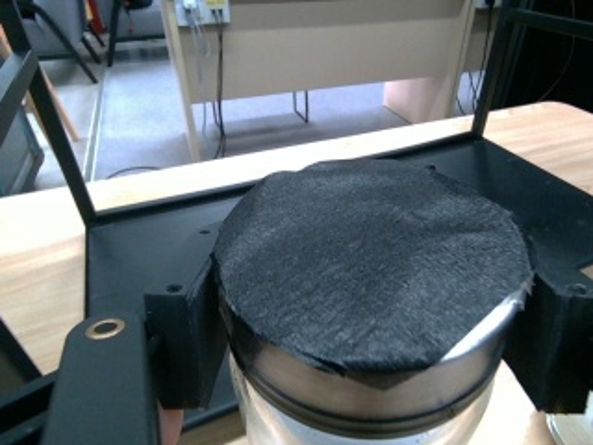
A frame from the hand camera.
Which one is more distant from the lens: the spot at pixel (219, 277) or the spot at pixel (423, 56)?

spot at pixel (423, 56)

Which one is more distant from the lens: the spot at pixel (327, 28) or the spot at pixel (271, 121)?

spot at pixel (271, 121)

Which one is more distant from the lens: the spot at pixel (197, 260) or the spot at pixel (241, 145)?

spot at pixel (241, 145)

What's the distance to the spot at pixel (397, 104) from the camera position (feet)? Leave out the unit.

7.2

